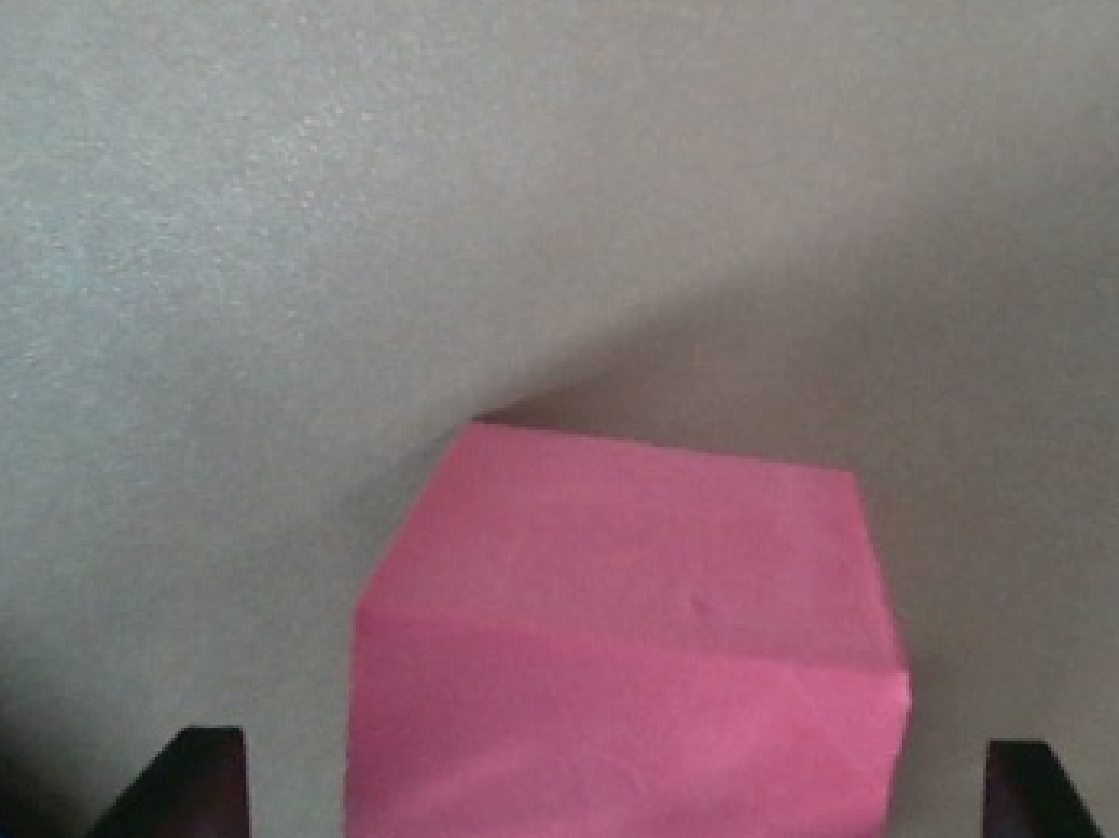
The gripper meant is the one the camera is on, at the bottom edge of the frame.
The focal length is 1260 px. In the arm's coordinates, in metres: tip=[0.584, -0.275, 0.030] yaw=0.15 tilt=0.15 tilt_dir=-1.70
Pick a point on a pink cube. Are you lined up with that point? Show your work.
Pink cube: at (625, 784)
Where the gripper would land: (617, 805)
Gap right in the picture ≈ 0.004 m
Gap up in the picture ≈ 0.020 m
Picture right, in the arm's axes = (cos(yaw), sin(yaw)) = (cos(0.15), sin(0.15)) = (0.989, 0.149)
Picture up, in the arm's axes = (-sin(yaw), cos(yaw)) = (-0.149, 0.989)
Move = gap right · picture right + gap up · picture up = 0.004 · (0.989, 0.149) + 0.020 · (-0.149, 0.989) = (0.001, 0.020) m
Goal = tip + move = (0.584, -0.275) + (0.001, 0.020) = (0.585, -0.255) m
Length of the move = √(0.001² + 0.020²) = 0.02002 m
Lined up (within 0.02 m)? 0.02002 ≥ 0.02, so no
